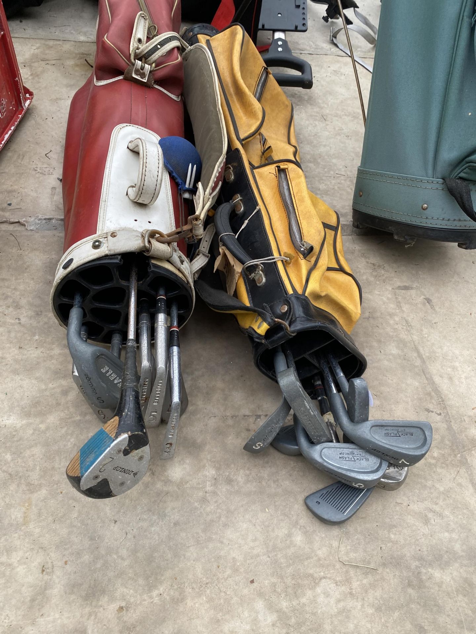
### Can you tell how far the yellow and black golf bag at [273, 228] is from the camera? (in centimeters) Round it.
The estimated depth of the yellow and black golf bag at [273, 228] from the camera is 122 cm.

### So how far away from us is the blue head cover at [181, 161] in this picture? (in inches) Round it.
The z-distance from the camera to the blue head cover at [181, 161] is 49 in.

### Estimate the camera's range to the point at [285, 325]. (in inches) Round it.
The z-distance from the camera to the point at [285, 325] is 42 in.

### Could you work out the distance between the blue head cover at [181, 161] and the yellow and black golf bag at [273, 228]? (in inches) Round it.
The vector from the blue head cover at [181, 161] to the yellow and black golf bag at [273, 228] has a length of 7 in.

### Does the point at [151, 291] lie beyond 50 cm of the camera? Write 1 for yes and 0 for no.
1

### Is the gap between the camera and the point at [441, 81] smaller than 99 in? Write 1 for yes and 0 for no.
1

